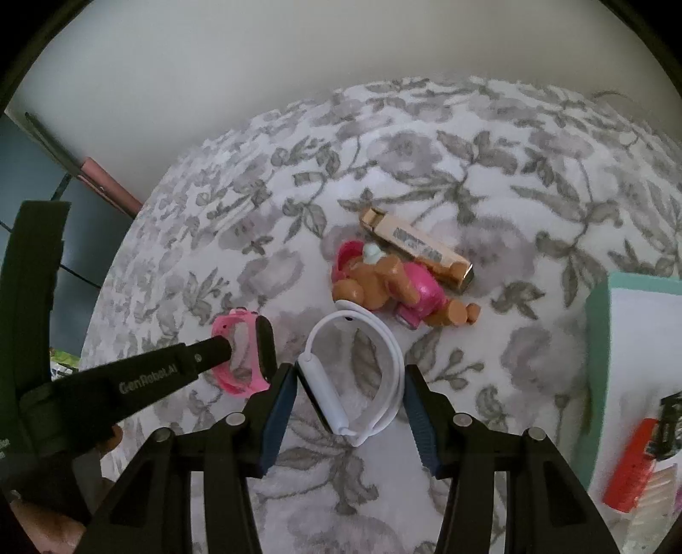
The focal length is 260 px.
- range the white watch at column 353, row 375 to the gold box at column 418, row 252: 3 in
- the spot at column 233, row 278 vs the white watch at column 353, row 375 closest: the white watch at column 353, row 375
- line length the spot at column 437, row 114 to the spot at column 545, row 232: 7 in
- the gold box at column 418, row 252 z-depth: 6 in
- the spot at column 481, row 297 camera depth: 5 in
